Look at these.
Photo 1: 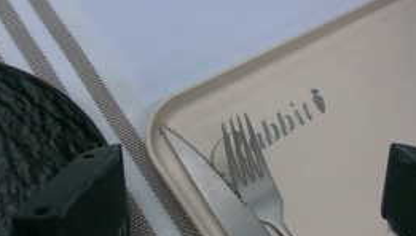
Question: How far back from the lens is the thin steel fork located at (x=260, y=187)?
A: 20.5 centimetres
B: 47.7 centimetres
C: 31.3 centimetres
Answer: A

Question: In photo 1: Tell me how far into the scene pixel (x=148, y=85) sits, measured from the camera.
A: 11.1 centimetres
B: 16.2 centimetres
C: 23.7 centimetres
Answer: C

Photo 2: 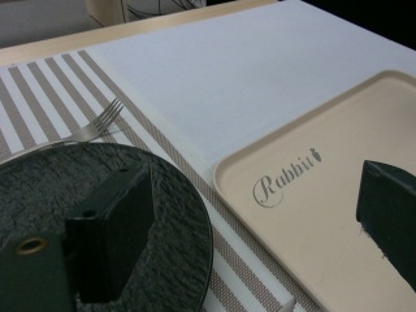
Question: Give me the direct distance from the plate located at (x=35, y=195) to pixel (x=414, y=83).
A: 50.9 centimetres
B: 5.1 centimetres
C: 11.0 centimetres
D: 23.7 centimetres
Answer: A

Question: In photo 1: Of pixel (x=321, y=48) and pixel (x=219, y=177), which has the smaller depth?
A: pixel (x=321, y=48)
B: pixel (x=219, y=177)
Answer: B

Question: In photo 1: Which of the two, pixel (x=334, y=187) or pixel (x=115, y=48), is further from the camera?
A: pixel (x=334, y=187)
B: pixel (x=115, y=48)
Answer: B

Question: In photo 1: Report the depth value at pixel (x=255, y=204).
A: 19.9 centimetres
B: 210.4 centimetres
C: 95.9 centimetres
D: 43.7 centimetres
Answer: A

